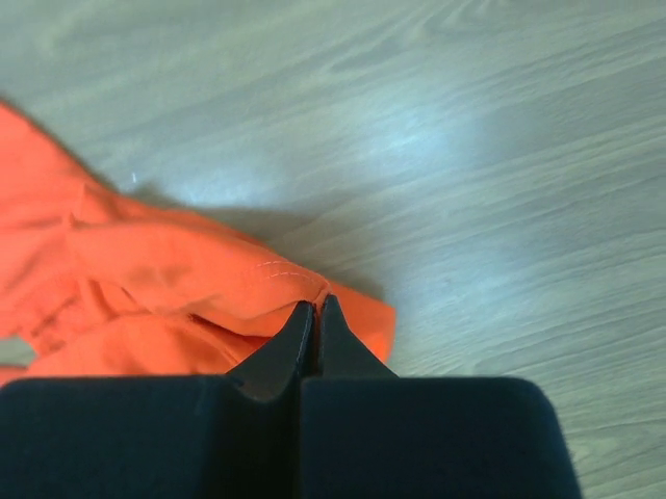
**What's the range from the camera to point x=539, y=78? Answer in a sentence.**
Along the camera's viewing axis, point x=539, y=78 is 23.8 cm out.

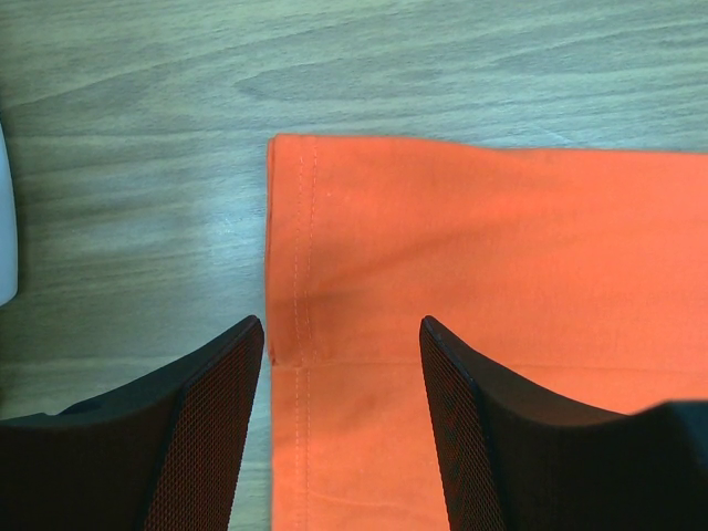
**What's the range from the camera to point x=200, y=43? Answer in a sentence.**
Along the camera's viewing axis, point x=200, y=43 is 18.5 cm out.

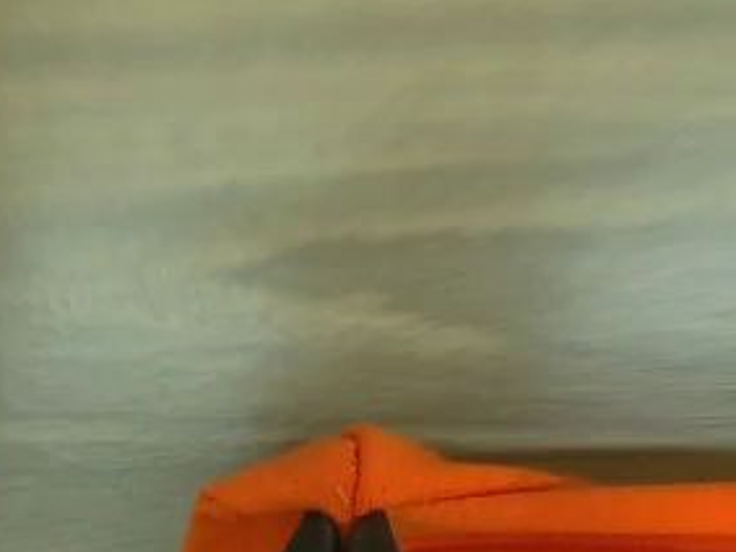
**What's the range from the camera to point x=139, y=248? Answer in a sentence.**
Along the camera's viewing axis, point x=139, y=248 is 18.0 cm out.

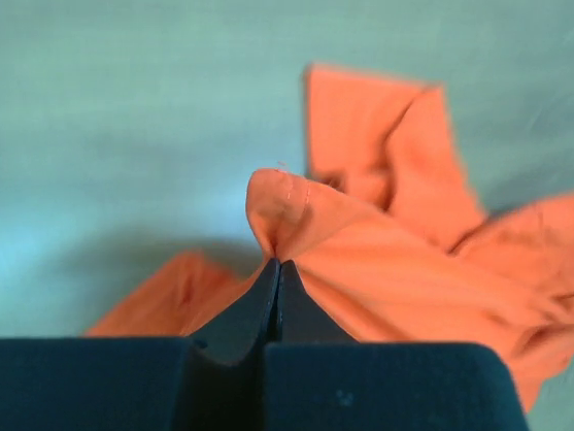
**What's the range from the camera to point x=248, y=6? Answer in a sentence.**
Along the camera's viewing axis, point x=248, y=6 is 30.0 cm out.

